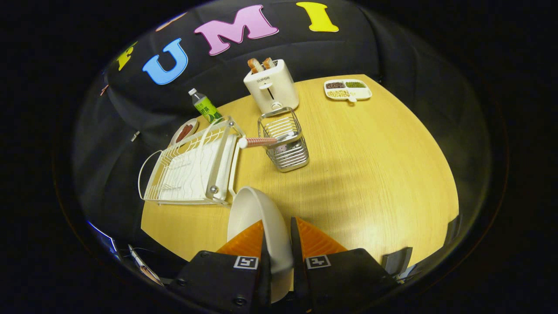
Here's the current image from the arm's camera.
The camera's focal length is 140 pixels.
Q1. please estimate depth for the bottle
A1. 42.8 centimetres

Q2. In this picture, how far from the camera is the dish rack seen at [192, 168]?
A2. 40.7 centimetres

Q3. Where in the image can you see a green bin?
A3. can't see any green bin

